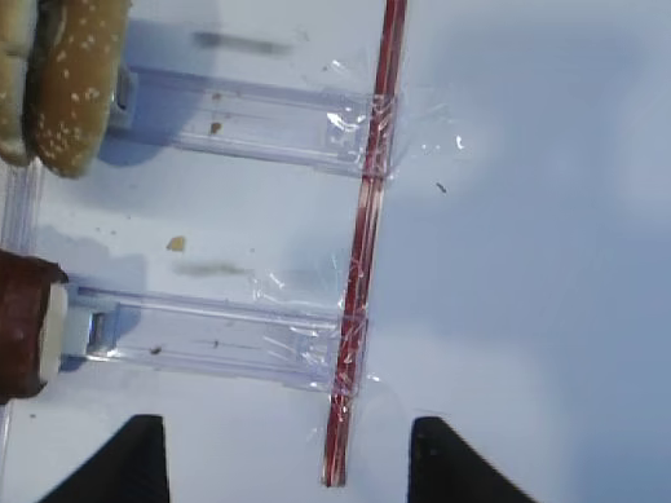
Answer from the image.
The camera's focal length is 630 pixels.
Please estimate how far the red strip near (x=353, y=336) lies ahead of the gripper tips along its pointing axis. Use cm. Approx. 17.5cm.
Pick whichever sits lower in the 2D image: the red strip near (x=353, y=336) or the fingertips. The fingertips.
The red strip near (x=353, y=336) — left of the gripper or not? No.
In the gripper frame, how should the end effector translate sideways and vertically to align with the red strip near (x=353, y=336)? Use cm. Right 3.3cm / down 6.7cm.
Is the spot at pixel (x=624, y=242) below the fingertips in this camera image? No.
